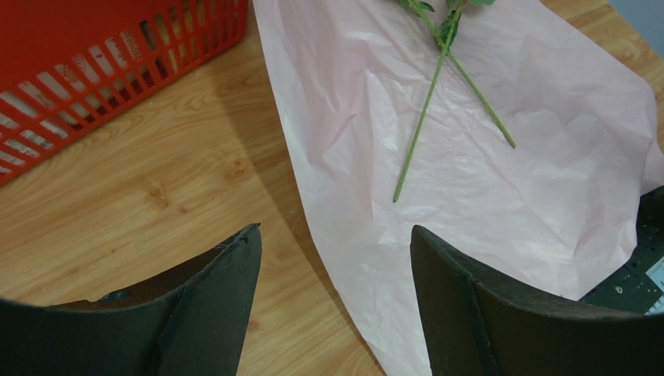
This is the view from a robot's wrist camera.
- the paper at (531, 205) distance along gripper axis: 17.3 centimetres.
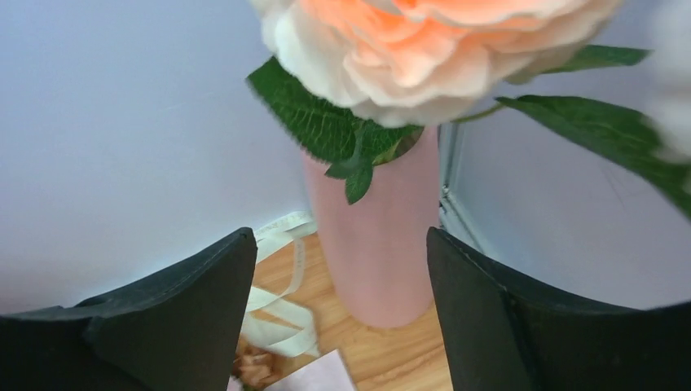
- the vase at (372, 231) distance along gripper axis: 5.9 centimetres.
